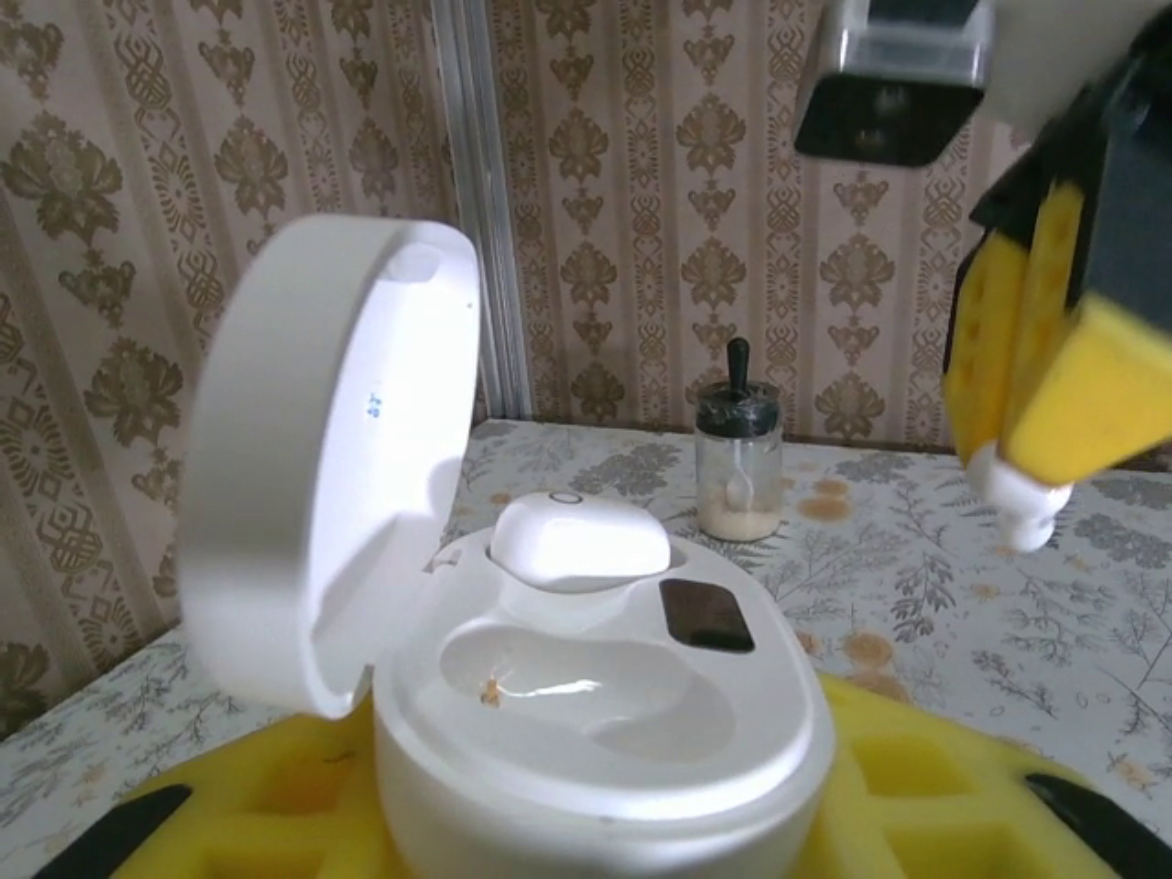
Operator: In camera depth, does carrying the seated earbud to the jar take it farther from the lens or closer to the lens?
Robot: farther
Operator: Is the jar narrow enough for the fingers, given they open to 1.9 inches? Yes or no?
Robot: no
